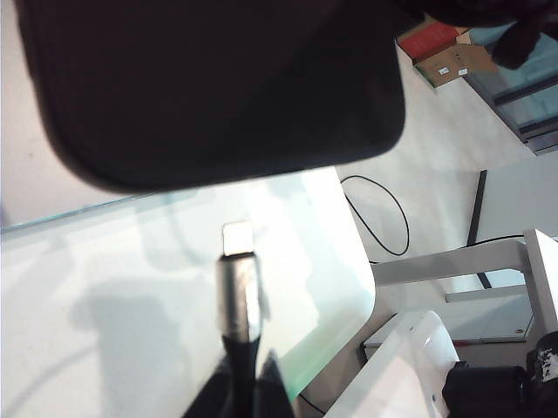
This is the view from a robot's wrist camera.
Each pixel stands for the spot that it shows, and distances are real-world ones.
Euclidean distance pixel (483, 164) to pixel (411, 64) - 1.278 metres.
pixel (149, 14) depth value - 0.063 metres.
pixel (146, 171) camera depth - 0.063 metres.
